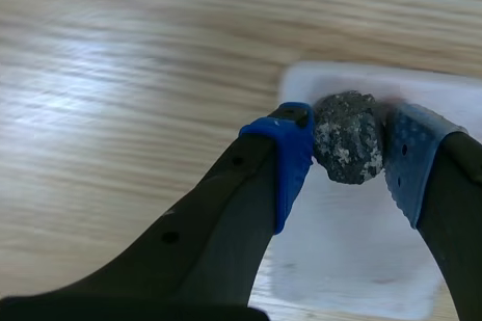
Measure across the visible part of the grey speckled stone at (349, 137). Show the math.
Actual size ≈ 2.2 cm
Edge pixels: (314, 137), (382, 137)
Size in pixels = 382 - 314 = 68 px
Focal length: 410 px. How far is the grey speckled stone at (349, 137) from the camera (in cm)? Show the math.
Distance from the camera = focal length * actual size / size in pixels = 410 * 2.2 / 68 = 13.3 cm
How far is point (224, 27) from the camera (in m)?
0.123
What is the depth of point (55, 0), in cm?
12.5
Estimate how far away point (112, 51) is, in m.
0.131
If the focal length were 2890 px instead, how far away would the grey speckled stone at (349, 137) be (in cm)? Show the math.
Distance from the camera = focal length * actual size / size in pixels = 2890 * 2.2 / 68 = 93.5 cm
